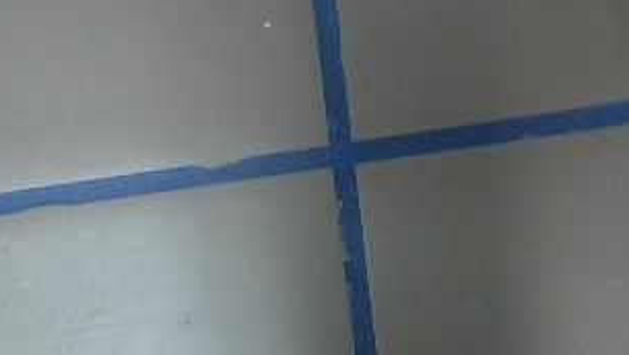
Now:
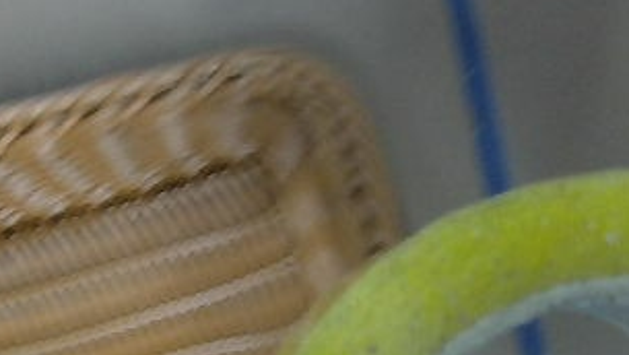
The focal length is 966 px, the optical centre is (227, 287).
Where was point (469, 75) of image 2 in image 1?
out of view
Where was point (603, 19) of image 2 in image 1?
out of view
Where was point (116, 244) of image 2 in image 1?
out of view
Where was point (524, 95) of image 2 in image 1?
out of view
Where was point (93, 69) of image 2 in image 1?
out of view
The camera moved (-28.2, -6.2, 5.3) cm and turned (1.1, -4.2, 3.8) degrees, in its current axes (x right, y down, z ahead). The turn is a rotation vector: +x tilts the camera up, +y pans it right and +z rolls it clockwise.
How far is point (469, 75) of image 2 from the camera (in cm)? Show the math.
In image 1: out of view, so can't triangulate
Estimated depth ≈ 37.6 cm
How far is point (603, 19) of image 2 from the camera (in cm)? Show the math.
In image 1: out of view, so can't triangulate
Estimated depth ≈ 36.8 cm
